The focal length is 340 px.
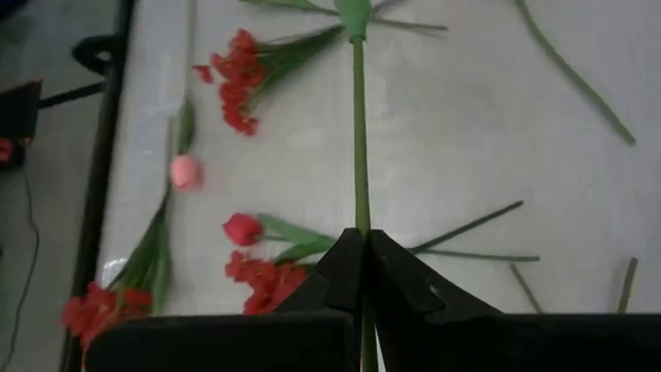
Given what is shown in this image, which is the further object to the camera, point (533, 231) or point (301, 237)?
point (301, 237)

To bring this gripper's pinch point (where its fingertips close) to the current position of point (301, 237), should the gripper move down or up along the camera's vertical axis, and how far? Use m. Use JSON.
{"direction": "down", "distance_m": 0.033}

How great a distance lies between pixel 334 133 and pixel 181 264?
26.4 centimetres

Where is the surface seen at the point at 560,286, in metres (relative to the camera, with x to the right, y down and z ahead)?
(0.191, 0.082, 0.280)

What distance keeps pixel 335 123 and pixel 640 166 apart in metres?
0.28

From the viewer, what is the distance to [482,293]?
301 millimetres

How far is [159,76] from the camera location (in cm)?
52.5

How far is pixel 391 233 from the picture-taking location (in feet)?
1.12

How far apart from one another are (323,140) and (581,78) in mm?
259

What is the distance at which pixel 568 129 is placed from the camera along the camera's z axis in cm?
30.0

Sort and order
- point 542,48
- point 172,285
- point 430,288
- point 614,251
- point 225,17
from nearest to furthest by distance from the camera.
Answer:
point 430,288 < point 614,251 < point 542,48 < point 172,285 < point 225,17

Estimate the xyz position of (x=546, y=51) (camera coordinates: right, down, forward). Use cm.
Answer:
(20.5, -13.3, 31.8)

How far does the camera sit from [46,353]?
5.431ft

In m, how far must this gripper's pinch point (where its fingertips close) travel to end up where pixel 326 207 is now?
0.27

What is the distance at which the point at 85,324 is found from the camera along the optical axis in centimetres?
43.3

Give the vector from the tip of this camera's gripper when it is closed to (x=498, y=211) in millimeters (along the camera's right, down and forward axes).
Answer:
(142, 1, 199)

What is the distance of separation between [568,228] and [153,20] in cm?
65.9

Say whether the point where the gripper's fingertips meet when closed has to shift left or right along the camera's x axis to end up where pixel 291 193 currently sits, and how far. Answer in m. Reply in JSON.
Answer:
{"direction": "left", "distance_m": 0.060}

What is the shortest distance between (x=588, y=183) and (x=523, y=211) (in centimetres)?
5.7

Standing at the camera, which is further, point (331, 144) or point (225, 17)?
point (225, 17)

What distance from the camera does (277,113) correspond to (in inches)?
16.78

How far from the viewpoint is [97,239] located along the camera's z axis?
50.4 cm

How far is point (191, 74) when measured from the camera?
19.63 inches

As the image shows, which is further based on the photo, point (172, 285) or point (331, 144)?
point (172, 285)

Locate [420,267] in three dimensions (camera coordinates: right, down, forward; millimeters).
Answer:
(20, 18, 78)

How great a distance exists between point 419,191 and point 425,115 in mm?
82

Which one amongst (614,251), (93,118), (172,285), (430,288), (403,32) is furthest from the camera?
(93,118)
